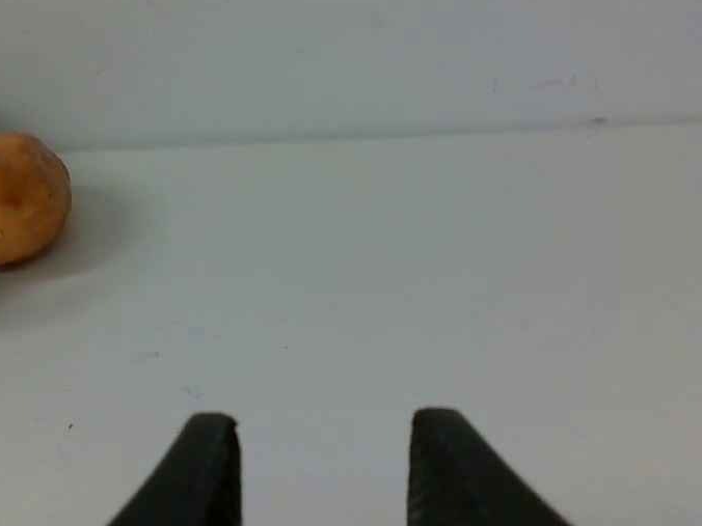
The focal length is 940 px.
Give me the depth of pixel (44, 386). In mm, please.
377 mm.
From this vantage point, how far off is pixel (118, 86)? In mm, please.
545 mm.
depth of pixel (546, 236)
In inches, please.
18.2 in.
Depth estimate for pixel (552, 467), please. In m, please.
0.337 m.
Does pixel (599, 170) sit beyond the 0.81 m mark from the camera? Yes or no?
No.
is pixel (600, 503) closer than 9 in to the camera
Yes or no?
No.
